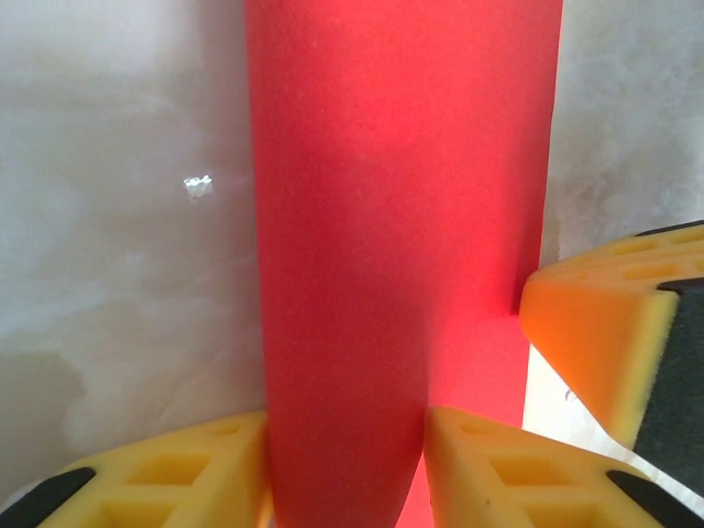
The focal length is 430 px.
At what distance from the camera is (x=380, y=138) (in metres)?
0.077

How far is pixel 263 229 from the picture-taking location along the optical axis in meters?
0.074

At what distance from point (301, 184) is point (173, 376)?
4.3 cm

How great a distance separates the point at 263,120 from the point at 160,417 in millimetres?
57

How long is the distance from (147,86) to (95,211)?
21 millimetres

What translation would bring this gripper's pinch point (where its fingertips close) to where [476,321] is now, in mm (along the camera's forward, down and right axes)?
(14, -21, 32)

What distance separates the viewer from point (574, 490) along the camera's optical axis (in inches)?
2.30

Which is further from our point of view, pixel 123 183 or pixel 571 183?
pixel 571 183

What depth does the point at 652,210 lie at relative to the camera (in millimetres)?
150

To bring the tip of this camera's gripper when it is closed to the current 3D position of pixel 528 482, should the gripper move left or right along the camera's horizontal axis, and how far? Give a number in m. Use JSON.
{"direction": "right", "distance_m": 0.029}

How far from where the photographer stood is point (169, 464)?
0.233 ft

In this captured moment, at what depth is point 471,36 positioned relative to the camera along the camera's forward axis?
0.288ft

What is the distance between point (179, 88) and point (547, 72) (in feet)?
0.288

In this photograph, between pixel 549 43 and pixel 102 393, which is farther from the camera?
pixel 549 43

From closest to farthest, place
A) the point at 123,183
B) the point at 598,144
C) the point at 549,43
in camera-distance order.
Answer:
the point at 123,183
the point at 549,43
the point at 598,144

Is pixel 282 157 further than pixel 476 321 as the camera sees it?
No

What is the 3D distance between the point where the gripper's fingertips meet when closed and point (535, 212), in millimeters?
73

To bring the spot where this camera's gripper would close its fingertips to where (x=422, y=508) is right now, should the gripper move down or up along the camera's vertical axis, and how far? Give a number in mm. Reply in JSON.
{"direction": "down", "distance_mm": 28}

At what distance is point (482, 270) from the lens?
0.106m

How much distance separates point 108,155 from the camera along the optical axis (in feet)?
0.219

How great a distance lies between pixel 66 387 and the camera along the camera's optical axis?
2.80 inches

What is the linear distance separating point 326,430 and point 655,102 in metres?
0.144

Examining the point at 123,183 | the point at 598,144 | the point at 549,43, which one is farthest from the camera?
the point at 598,144

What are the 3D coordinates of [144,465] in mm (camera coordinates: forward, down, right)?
(68, 31, -32)

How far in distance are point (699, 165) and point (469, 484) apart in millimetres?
165

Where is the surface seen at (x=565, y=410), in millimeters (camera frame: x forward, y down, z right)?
(149, 50, 77)

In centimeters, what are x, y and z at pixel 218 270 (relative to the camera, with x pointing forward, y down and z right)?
(7.9, 0.0, -2.3)
